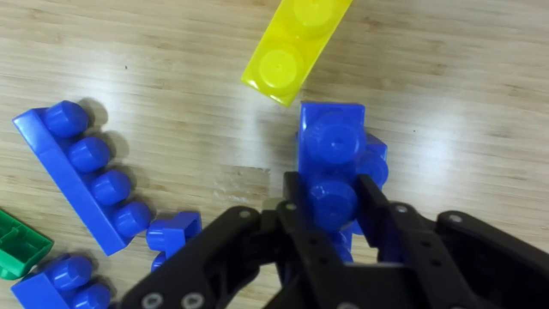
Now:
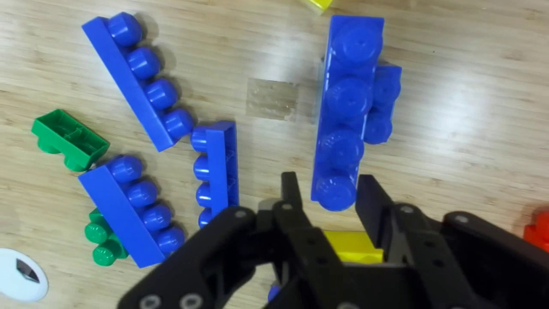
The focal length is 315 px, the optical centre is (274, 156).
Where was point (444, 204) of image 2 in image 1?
hidden
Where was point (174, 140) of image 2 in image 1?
[126, 241]
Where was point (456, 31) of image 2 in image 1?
[435, 109]
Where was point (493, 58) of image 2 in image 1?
[478, 136]
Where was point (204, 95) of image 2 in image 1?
[162, 184]
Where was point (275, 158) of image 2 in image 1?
hidden
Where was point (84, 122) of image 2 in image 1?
[22, 218]
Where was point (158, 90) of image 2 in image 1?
[105, 184]
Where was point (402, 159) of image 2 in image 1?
hidden
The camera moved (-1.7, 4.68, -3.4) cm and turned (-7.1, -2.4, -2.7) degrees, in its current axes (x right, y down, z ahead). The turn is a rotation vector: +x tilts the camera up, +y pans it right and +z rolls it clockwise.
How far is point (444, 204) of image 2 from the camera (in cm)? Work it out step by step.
In image 1: hidden, so can't triangulate
Estimated depth ≈ 32.8 cm
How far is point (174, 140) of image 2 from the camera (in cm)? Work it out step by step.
In image 1: (126, 241)
Lens distortion: small
Without the rotation = (126, 241) rotated by (7.1, 2.4, 2.7) degrees = (142, 193)
Parallax in y = 193 - 140 = 53 px
Pixels from centre = 193 - 156 = 37 px
Depth = (focal length × move down - pixels from centre × move ahead) / parallax = (315 × 4.68 - 37 × (-3.4)) / 53 = (1474.2 - (-125.8)) / 53 = 1600 / 53 = 30.2 cm
